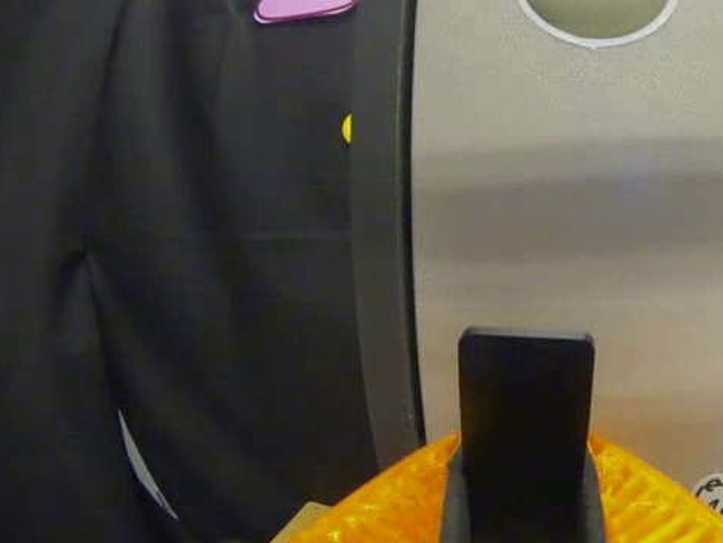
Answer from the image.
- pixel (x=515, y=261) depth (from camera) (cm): 13.3
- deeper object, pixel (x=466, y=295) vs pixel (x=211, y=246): pixel (x=211, y=246)
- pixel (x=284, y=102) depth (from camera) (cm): 70.8
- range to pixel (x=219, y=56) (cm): 74.5
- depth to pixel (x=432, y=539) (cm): 8.7
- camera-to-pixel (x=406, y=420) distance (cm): 15.9
